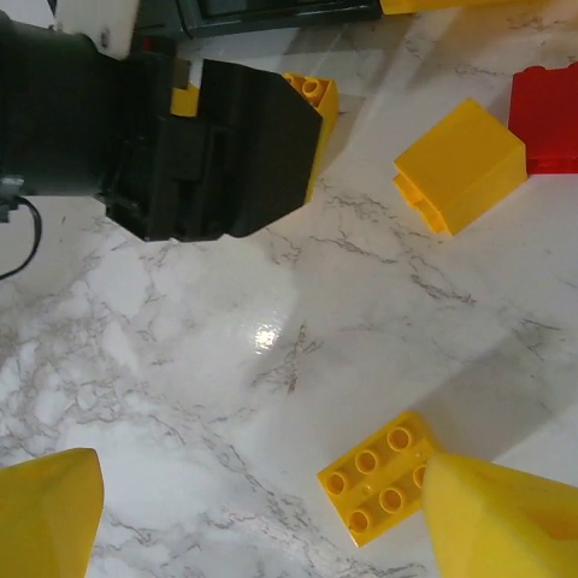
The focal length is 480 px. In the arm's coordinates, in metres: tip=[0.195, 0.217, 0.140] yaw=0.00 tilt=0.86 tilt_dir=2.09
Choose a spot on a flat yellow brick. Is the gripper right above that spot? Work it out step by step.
Flat yellow brick: at (381, 476)
Going straight down, the gripper lands at: (404, 455)
Offset right in the image ≈ -0.009 m
Offset up in the image ≈ -0.008 m
Image right, in the arm's axes = (cos(yaw), sin(yaw)) = (cos(0.00), sin(0.00)) = (1.000, 0.000)
Image up, in the arm's axes = (-sin(yaw), cos(yaw)) = (0.000, 1.000)
Move = offset right × image right + offset up × image up = -0.009 × (1.000, 0.000) + (-0.008) × (0.000, 1.000) = (-0.009, -0.008) m
Target = tip + move = (0.195, 0.217) + (-0.009, -0.008) = (0.186, 0.209) m
Length of the move = √((-0.009)² + (-0.008)²) = 0.012 m
Lined up (within 0.02 m)? 0.012 < 0.02, so yes
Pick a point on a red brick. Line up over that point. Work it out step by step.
Red brick: at (558, 117)
Going straight down, the gripper lands at: (404, 455)
Offset right in the image ≈ 0.071 m
Offset up in the image ≈ 0.126 m
Image right, in the arm's axes = (cos(yaw), sin(yaw)) = (cos(0.00), sin(0.00)) = (1.000, 0.000)
Image up, in the arm's axes = (-sin(yaw), cos(yaw)) = (0.000, 1.000)
Move = offset right × image right + offset up × image up = 0.071 × (1.000, 0.000) + 0.126 × (0.000, 1.000) = (0.071, 0.126) m
Target = tip + move = (0.195, 0.217) + (0.071, 0.126) = (0.266, 0.343) m
Length of the move = √(0.071² + 0.126²) = 0.145 m
Lined up to begin with (within 0.02 m)? 0.145 ≥ 0.02, so no
